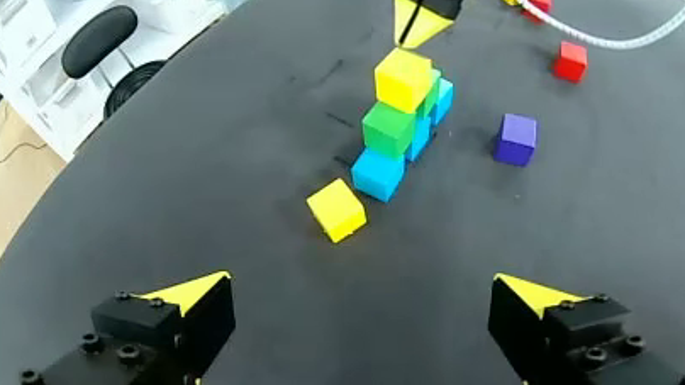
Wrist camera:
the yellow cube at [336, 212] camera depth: 24.8 centimeters
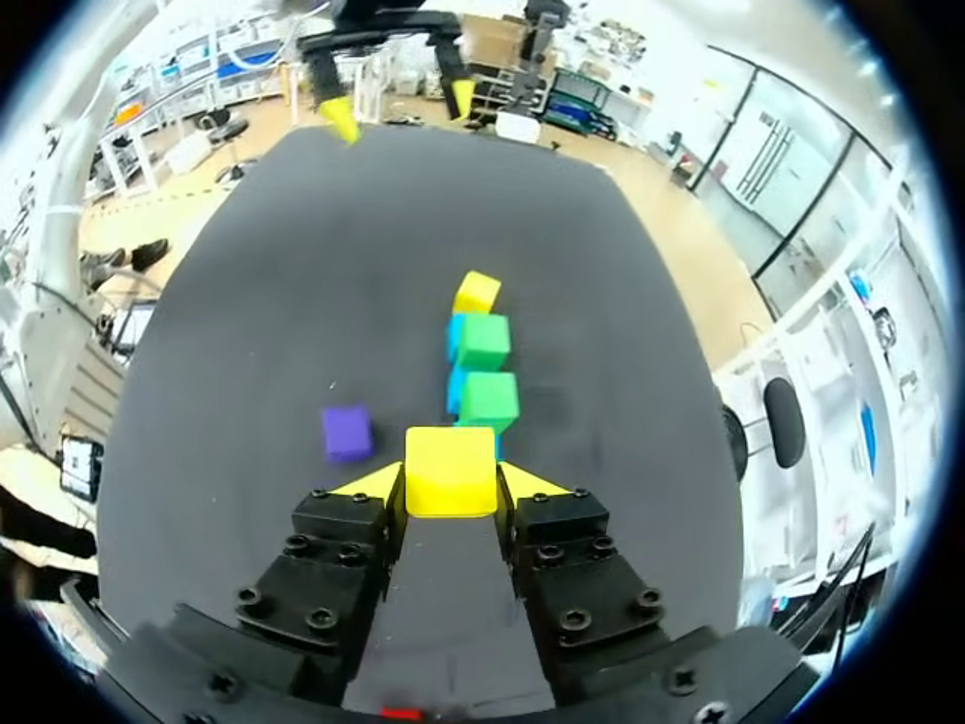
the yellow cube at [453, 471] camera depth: 9.4 centimeters
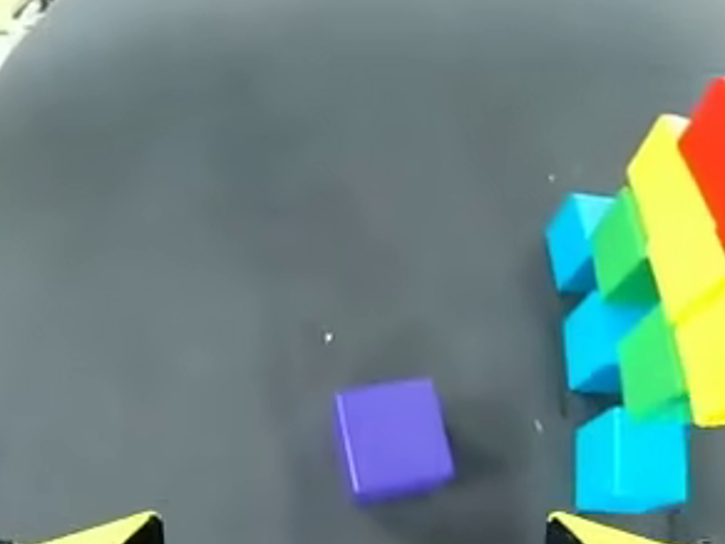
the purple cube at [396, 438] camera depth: 14.6 centimeters
